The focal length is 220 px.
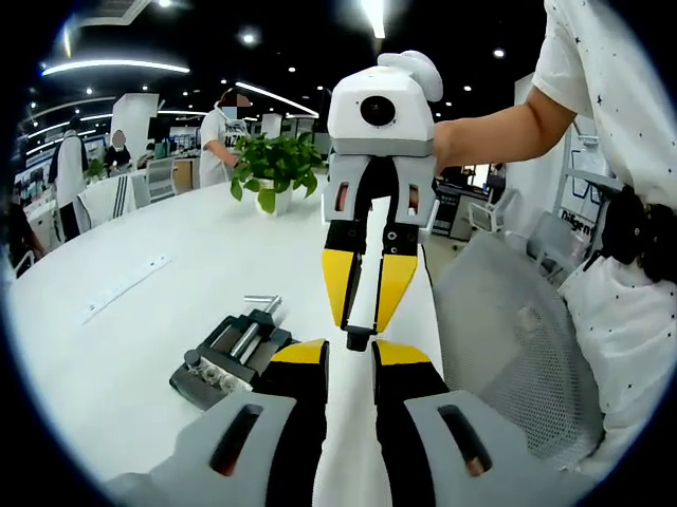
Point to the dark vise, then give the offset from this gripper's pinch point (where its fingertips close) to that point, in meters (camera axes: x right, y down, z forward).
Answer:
[227, 354], offset (-0.136, 0.065, 0.089)

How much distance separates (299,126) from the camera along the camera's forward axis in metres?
5.167

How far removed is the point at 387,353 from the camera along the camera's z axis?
9.4 centimetres

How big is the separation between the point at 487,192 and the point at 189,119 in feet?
22.628

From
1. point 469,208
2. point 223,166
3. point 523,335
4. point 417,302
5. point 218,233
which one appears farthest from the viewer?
point 469,208

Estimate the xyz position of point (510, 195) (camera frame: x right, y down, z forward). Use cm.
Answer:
(199.2, -59.4, 212.9)

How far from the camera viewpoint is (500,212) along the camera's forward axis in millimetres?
2201

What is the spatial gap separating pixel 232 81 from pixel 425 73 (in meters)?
5.923

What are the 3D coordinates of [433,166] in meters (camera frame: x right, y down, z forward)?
(0.067, -0.060, 0.155)

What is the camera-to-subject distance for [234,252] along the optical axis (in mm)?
495

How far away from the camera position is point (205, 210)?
2.484 feet

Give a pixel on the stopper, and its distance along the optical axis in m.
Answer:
[359,340], 0.128 m

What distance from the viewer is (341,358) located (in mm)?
276

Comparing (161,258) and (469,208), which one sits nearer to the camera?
(161,258)

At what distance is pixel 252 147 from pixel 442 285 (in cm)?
70.6

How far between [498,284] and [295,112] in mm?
6409

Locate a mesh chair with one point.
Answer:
(519,338)

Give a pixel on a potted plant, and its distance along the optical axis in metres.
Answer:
(272,168), 0.680 metres

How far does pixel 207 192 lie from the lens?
1016 millimetres

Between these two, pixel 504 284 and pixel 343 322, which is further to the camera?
pixel 504 284

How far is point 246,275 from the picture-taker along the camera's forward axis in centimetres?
42.2
